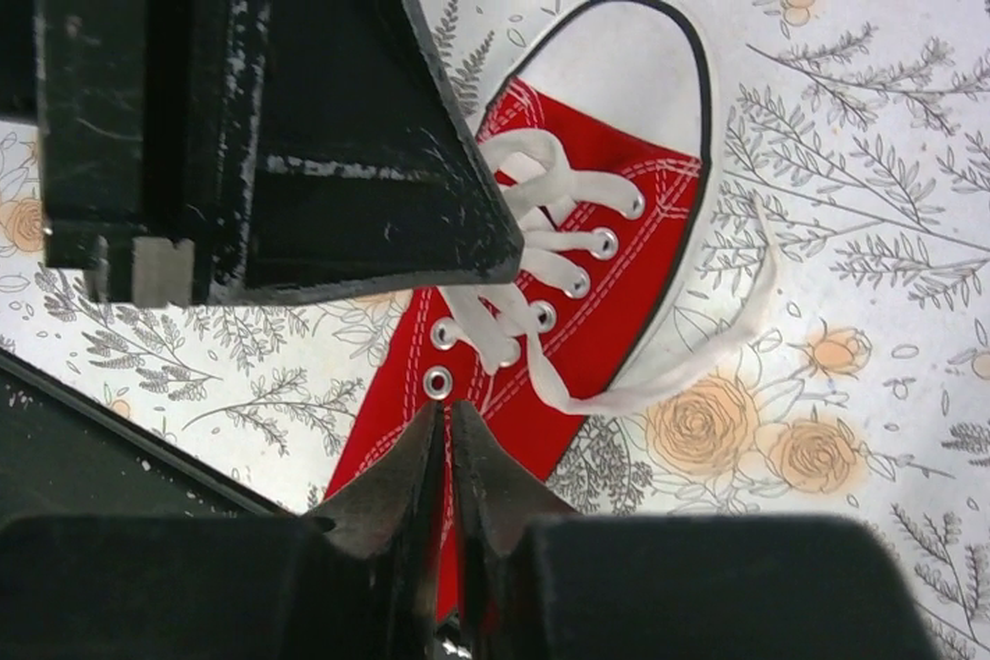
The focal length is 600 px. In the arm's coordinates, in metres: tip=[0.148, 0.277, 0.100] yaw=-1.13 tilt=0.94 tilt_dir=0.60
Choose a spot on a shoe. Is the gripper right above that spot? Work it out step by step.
Shoe: pixel (598, 128)
Where the gripper would land: (500, 398)
Error right in the image ≈ 0.040 m
Error up in the image ≈ 0.089 m
Image right, in the arm's axes = (cos(yaw), sin(yaw)) = (cos(-1.13), sin(-1.13)) = (0.427, -0.904)
Image up, in the arm's axes = (-sin(yaw), cos(yaw)) = (0.904, 0.427)
Move = error right * image right + error up * image up = 0.040 * (0.427, -0.904) + 0.089 * (0.904, 0.427) = (0.098, 0.002) m
Target = tip + move = (0.148, 0.277) + (0.098, 0.002) = (0.246, 0.279) m
Distance to move = sqrt(0.098^2 + 0.002^2) = 0.098 m
Lined up (within 0.02 m)? 0.098 >= 0.02, so no
